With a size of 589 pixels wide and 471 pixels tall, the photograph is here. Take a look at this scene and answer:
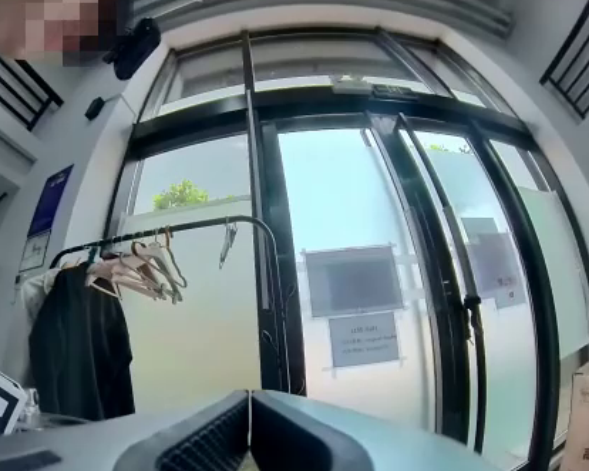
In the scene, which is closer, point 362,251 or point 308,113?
point 362,251

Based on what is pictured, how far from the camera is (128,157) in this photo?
3.876 ft

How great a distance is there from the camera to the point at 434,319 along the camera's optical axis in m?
0.82

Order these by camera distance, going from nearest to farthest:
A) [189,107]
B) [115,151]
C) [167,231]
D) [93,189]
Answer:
1. [167,231]
2. [93,189]
3. [115,151]
4. [189,107]

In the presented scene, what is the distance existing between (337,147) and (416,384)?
125.6 cm

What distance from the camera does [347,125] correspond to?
1.34 m

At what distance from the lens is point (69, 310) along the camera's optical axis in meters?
0.36

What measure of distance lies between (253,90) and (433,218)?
1360 millimetres

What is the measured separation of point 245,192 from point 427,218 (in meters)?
0.92

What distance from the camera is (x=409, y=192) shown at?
1.07 meters

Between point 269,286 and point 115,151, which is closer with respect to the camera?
point 269,286

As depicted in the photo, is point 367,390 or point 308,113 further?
point 308,113

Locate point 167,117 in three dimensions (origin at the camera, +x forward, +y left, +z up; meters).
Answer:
(1.303, 0.841, 0.873)

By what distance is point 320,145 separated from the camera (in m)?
1.26

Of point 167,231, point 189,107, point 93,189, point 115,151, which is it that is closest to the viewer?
point 167,231

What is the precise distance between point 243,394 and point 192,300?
0.93 m

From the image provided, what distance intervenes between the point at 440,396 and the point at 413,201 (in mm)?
887

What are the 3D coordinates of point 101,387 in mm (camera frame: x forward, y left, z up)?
(442, 670, -514)

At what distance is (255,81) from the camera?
1.52 meters

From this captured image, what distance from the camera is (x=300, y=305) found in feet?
2.85

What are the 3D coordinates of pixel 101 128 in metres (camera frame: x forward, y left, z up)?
(0.981, 1.125, 0.732)

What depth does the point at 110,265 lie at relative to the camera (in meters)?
0.41

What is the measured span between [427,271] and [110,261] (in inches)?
45.65
